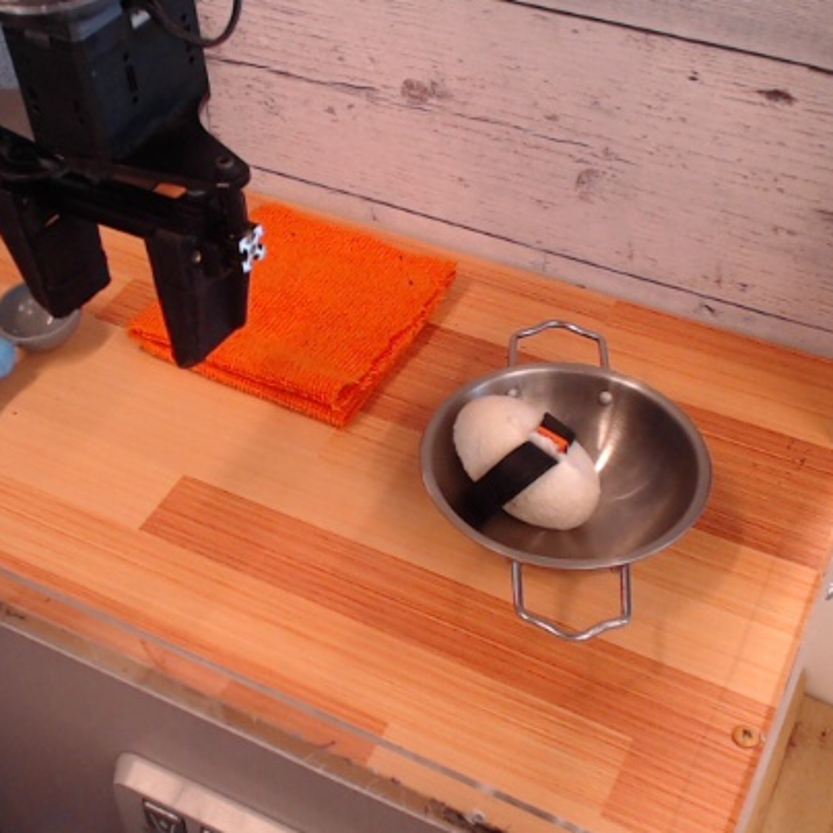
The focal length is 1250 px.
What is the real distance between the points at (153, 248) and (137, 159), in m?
0.024
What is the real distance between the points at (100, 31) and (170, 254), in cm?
5.9
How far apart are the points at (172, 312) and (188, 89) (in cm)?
6.3
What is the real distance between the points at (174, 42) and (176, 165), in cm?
3.8
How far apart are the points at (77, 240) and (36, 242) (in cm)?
1.7
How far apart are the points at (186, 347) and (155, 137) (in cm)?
6.0
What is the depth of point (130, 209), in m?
0.352
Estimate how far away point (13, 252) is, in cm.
38.3
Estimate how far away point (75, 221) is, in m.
0.390
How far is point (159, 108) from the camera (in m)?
0.345
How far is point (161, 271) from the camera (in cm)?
34.5
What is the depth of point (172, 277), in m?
0.344
